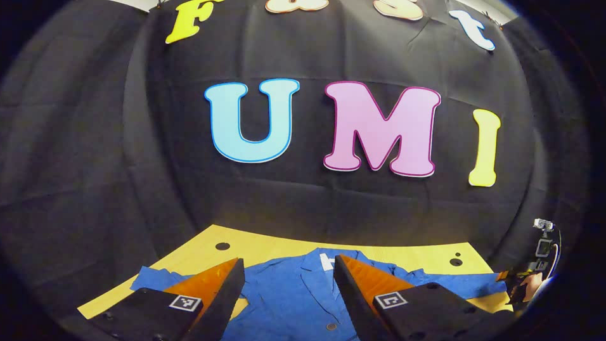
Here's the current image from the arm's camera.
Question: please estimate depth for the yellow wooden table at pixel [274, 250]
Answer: Measured from the camera, the yellow wooden table at pixel [274, 250] is 67.6 centimeters away.

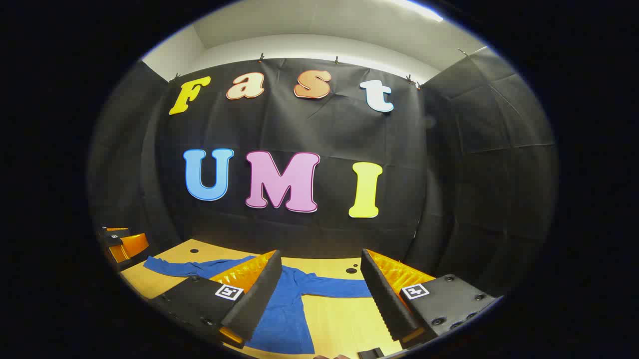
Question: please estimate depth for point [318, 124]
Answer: Measured from the camera, point [318, 124] is 74.2 centimeters away.

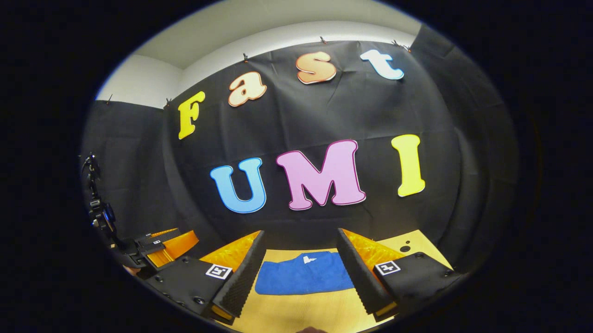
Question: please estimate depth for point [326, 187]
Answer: Measured from the camera, point [326, 187] is 64.2 centimeters away.

